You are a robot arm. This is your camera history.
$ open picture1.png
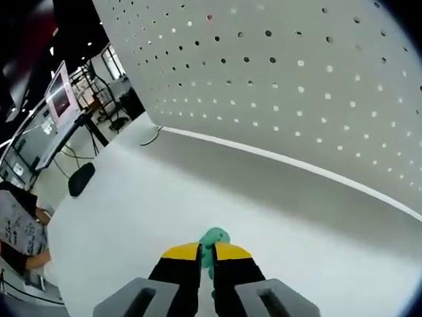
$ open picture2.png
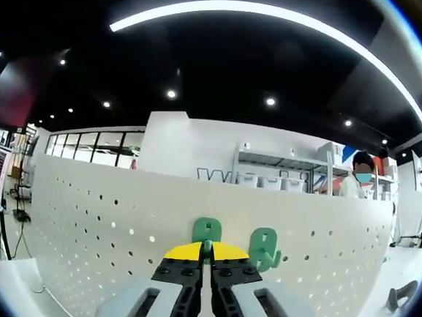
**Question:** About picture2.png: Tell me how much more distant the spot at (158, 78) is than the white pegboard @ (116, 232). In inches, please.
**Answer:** 84.3 inches

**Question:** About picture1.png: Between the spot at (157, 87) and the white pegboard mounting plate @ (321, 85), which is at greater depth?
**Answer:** the spot at (157, 87)

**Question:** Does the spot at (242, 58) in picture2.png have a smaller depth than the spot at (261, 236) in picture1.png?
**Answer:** no

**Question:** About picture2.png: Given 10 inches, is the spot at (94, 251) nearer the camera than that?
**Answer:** yes

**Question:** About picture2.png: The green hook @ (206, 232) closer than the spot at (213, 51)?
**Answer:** yes

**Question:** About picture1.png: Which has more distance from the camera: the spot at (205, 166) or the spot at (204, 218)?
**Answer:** the spot at (205, 166)

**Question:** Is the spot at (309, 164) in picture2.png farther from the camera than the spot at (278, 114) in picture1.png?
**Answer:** yes

